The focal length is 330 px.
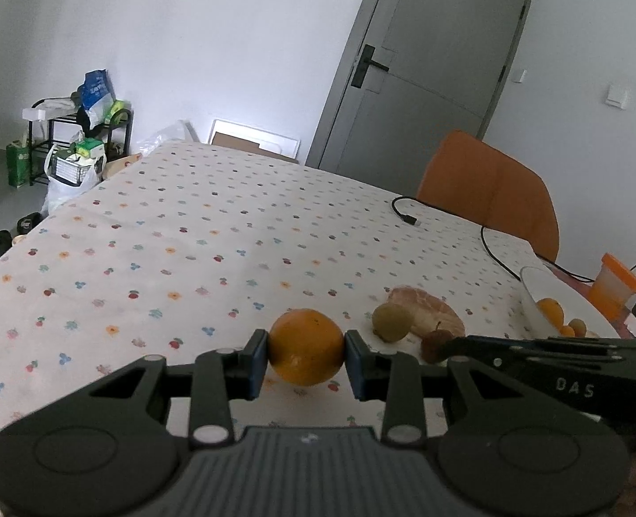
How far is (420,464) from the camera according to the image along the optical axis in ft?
0.162

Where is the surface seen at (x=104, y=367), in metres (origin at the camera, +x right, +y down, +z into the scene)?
(-0.102, 0.052, 0.129)

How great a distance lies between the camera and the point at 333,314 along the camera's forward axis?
224mm

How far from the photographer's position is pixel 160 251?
0.710 feet

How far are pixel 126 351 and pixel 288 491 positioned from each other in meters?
0.134

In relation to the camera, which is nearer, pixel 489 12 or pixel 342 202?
pixel 342 202

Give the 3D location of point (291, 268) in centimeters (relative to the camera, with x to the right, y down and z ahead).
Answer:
(-2.0, 0.8, 25.3)

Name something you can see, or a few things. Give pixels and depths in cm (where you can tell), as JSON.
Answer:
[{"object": "desk", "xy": [178, 238], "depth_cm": 23.7}, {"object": "orange-lidded cup", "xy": [613, 283]}, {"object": "tangerine", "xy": [305, 346], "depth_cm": 13.2}]

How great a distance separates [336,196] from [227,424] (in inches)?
15.10

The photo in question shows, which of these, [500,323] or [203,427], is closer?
[203,427]

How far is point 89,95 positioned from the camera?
114.9 centimetres

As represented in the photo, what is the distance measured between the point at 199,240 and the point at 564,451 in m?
0.252

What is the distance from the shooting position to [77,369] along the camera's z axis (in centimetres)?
12.0

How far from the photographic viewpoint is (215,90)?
1415 mm

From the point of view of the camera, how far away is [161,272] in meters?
0.199

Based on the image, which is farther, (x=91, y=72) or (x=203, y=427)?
(x=91, y=72)

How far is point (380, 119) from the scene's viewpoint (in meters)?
1.522

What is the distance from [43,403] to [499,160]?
0.928 metres
